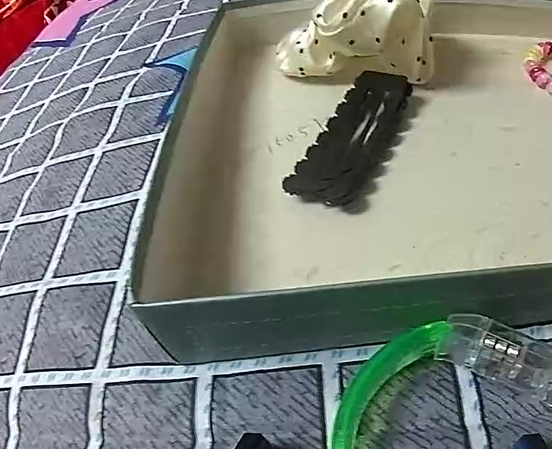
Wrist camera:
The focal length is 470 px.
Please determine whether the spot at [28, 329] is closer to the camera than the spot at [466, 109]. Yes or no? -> yes
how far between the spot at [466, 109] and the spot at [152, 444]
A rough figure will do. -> 19 centimetres
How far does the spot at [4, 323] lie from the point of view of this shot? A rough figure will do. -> 17 centimetres
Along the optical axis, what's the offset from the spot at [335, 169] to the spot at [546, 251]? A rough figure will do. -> -3 centimetres
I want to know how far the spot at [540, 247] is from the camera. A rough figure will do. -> 14 centimetres
